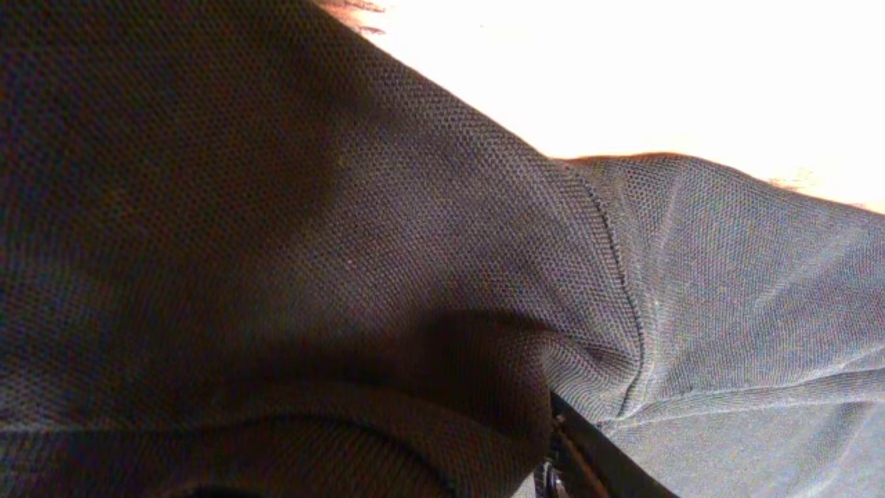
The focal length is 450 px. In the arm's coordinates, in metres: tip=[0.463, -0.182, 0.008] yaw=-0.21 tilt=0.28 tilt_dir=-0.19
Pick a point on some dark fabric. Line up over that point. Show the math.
Dark fabric: pixel (318, 278)
Where the gripper would land: (439, 409)
Error right in the picture ~ -0.022 m
Error up in the picture ~ 0.031 m
Picture right, in the arm's axes = (cos(yaw), sin(yaw)) = (cos(-0.21), sin(-0.21)) = (0.978, -0.208)
Picture up, in the arm's axes = (-sin(yaw), cos(yaw)) = (0.208, 0.978)
Move = error right * picture right + error up * picture up = -0.022 * (0.978, -0.208) + 0.031 * (0.208, 0.978) = (-0.015, 0.035) m
New position = tip + move = (0.463, -0.182) + (-0.015, 0.035) = (0.448, -0.147) m
Length of the move = sqrt((-0.015)**2 + 0.035**2) = 0.038 m
Already lined up (within 0.02 m)? 0.038 >= 0.02, so no
